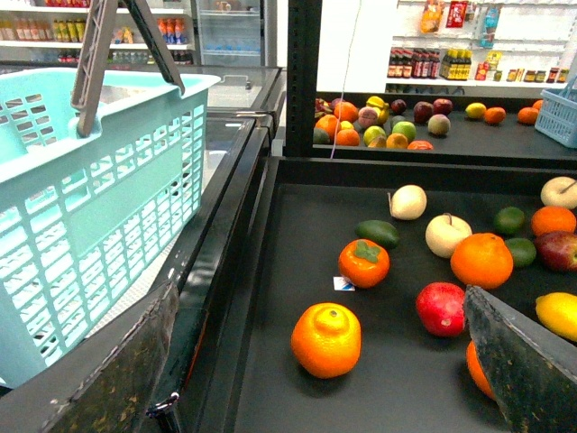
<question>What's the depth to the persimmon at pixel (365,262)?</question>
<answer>Roughly 23.5 inches.</answer>
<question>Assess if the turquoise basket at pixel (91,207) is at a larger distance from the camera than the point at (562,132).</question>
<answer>nope</answer>
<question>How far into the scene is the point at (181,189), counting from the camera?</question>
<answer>The camera is 17.5 inches from the point at (181,189).</answer>
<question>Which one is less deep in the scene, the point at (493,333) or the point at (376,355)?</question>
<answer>the point at (493,333)</answer>
